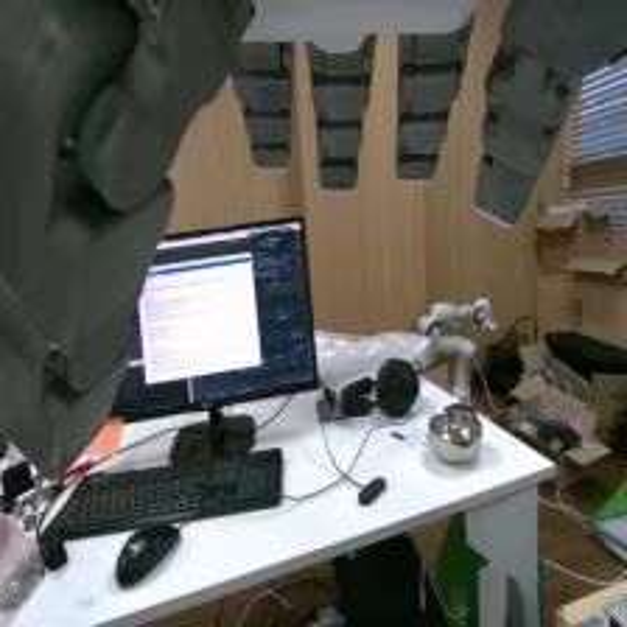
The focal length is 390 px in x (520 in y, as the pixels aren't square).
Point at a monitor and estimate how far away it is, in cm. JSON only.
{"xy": [225, 317], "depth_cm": 93.4}
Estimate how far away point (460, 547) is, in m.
1.20
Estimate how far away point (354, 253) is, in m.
2.63
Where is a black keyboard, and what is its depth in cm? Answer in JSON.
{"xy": [102, 505], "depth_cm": 76.7}
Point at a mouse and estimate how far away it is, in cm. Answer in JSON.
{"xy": [144, 550], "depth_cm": 62.1}
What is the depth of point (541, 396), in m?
2.14
